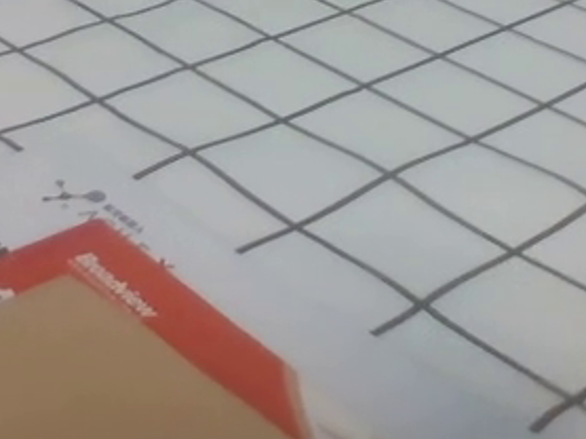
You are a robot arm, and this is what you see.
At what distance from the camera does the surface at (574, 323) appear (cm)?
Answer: 32.8 cm
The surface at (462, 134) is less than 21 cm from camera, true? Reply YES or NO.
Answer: NO
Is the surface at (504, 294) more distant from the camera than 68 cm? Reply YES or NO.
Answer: NO
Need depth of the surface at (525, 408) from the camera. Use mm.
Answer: 298 mm
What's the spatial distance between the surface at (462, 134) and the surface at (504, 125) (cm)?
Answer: 1.7 cm
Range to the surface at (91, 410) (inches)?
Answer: 9.9 in
